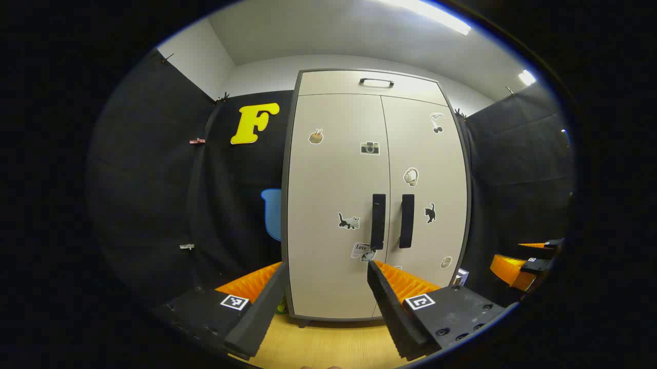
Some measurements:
Would you say the shoe cabinet @ (377,205) lies more than 55 cm from where the camera is?
Answer:
no
Would you say pixel (267,289) lies more than 5.9 cm from where the camera is?
Answer:
yes
Would you say pixel (218,150) lies more than 200 cm from where the camera is?
Answer:
no
